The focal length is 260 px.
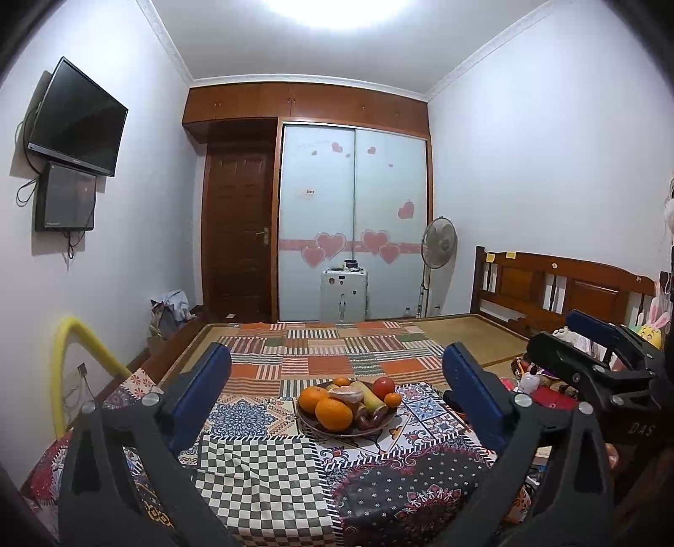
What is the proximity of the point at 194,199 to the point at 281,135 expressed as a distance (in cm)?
131.8

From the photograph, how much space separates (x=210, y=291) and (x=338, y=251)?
1617 millimetres

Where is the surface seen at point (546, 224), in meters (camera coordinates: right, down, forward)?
(1.200, -0.267, 1.117)

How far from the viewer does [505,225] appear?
4.844 feet

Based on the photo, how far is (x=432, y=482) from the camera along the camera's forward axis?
0.264 metres

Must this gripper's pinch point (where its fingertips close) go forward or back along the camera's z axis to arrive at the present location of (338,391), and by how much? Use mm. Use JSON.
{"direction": "forward", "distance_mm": 277}

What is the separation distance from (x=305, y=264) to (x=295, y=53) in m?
1.995

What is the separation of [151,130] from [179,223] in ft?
3.526

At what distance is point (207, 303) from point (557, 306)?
330.3cm

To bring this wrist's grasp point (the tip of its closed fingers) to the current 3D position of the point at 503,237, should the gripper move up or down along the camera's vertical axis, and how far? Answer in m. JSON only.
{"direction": "up", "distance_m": 0.263}

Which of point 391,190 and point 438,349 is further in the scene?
point 391,190

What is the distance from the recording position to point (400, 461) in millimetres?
317

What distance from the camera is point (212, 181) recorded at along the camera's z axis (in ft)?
8.717

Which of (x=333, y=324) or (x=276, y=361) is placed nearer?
(x=276, y=361)

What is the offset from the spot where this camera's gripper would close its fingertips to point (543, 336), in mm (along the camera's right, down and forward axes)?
(117, 3, -21)

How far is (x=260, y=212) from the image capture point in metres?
2.793

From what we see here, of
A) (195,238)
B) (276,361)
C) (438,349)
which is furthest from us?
(195,238)

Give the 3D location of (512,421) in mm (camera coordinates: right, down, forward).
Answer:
(61, 52, 63)

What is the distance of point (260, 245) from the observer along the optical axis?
2832 mm

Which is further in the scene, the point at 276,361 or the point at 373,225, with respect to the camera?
the point at 373,225

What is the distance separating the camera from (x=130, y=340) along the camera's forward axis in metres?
1.303

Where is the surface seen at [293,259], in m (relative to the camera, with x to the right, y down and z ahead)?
(-0.405, -0.108, 2.342)

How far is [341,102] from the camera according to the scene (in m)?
2.182

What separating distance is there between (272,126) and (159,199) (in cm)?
131.6

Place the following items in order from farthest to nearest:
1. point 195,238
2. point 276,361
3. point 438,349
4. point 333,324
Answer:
1. point 195,238
2. point 333,324
3. point 438,349
4. point 276,361

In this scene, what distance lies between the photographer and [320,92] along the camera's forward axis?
2.134 m

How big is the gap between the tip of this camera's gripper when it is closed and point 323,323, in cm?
148.7
